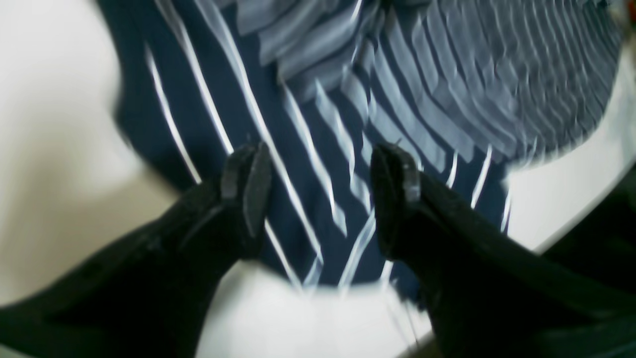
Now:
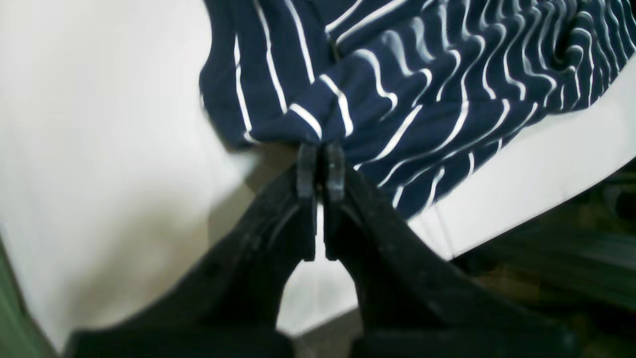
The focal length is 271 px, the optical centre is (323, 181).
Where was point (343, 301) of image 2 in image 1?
out of view
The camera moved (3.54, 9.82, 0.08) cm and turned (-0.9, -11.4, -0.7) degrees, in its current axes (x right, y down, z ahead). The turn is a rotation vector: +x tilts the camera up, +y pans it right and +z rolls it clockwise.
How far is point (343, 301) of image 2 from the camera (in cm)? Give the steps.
Match in image 1: out of view, so can't triangulate
Depth ≈ 21.1 cm
